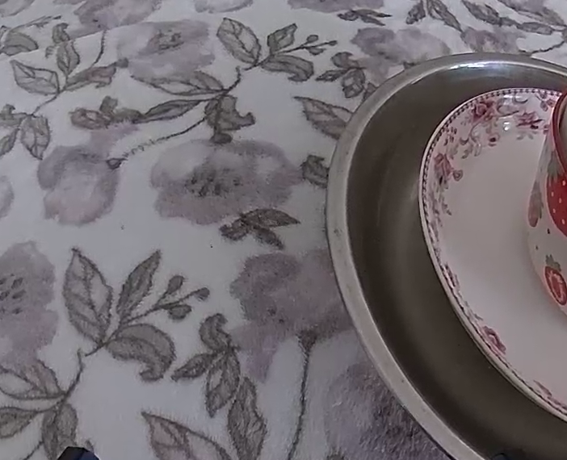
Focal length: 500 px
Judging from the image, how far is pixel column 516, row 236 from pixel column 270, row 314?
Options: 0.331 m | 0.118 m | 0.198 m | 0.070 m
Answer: 0.118 m
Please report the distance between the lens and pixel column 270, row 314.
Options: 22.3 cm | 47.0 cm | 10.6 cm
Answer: 22.3 cm
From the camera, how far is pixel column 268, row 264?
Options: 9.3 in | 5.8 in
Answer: 9.3 in
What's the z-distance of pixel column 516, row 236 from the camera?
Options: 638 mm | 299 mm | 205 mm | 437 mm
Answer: 205 mm
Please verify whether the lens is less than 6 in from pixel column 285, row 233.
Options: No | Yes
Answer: No
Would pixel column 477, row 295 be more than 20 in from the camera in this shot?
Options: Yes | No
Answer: No
